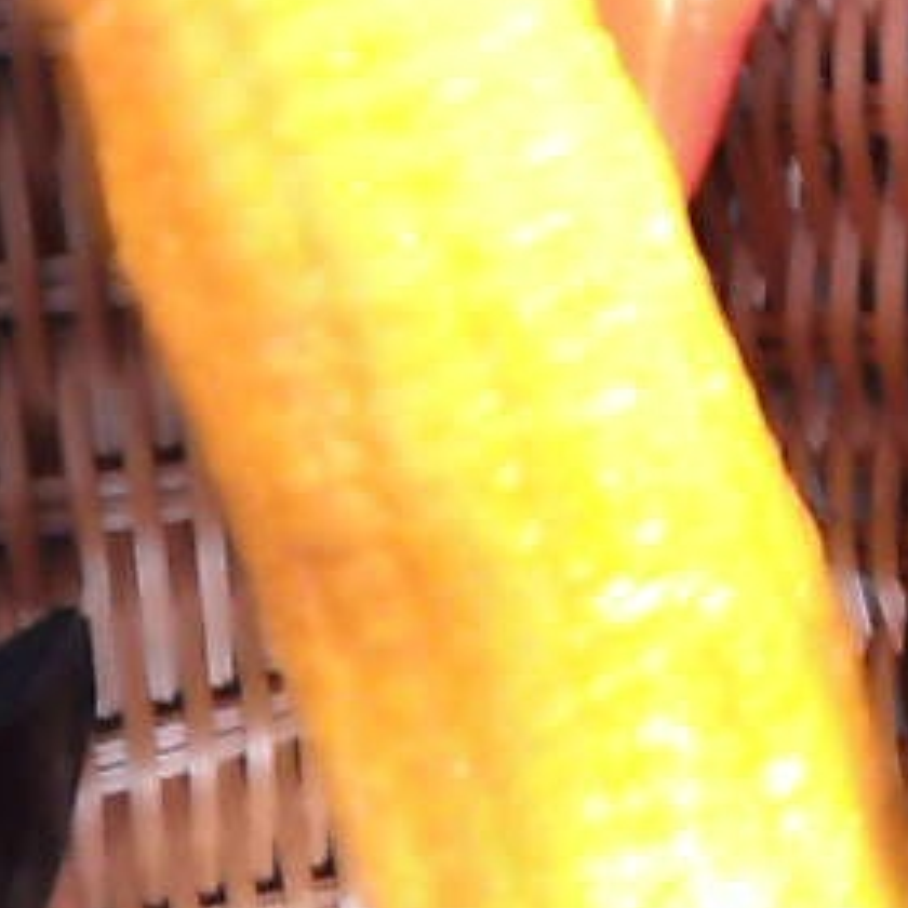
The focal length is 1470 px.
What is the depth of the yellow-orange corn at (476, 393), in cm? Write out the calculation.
True size: about 4.3 cm
Edge pixels: (219, 491), (713, 304)
Apparent size = sqrt((713 - 219)^2 + (491 - 304)^2) = 528 px
Distance = focal length * true size / apparent size = 1470 * 4.3 / 528 = 12.0 cm
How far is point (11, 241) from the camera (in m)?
0.144
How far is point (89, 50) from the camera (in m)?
0.115
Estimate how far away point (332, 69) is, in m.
0.109
